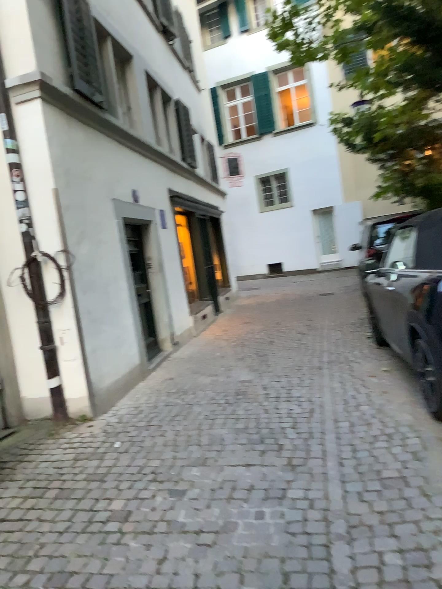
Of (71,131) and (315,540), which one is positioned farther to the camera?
(71,131)

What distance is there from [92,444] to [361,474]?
6.56 feet

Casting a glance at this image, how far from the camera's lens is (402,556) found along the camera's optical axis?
2.01 metres

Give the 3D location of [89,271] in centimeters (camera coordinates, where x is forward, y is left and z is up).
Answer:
(457, 121, 15)

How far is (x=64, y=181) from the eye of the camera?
4.32 meters

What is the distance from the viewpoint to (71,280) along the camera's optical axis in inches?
167

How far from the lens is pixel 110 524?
8.34 ft

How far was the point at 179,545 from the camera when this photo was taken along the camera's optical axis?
7.51ft

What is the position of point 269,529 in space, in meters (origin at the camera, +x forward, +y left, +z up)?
(2.33, -0.23, -1.14)

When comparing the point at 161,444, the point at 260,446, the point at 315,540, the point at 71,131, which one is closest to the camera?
the point at 315,540

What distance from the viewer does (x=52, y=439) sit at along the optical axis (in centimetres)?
390

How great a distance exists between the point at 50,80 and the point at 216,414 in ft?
10.4

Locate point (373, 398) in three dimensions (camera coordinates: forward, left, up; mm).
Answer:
(3932, -1224, -881)

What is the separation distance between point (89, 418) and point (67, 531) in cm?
183

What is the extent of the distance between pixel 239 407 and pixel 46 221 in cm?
230

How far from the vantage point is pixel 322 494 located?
2580mm

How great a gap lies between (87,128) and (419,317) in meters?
3.55

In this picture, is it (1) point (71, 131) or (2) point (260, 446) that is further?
(1) point (71, 131)

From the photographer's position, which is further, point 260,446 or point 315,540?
point 260,446

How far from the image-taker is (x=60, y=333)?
169 inches

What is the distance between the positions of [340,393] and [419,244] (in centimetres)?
140

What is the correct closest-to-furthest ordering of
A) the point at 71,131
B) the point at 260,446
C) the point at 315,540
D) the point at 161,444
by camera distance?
the point at 315,540 < the point at 260,446 < the point at 161,444 < the point at 71,131

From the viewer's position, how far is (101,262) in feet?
15.9
